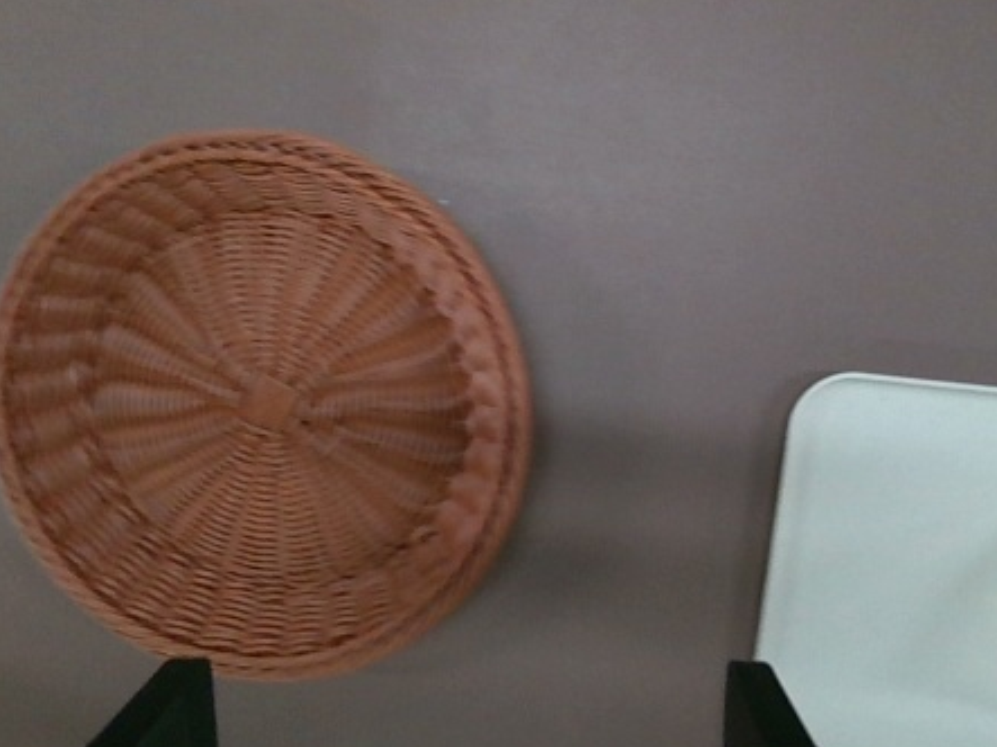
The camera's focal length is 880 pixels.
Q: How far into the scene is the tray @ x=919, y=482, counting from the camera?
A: 19.8 in.
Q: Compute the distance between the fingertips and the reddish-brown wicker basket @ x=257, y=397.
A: 14.4 in.
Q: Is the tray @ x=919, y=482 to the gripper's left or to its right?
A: Right.
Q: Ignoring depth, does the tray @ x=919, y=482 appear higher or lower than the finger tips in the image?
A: Higher.
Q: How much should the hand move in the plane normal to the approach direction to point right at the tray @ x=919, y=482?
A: Right 9.1 in / down 2.2 in.
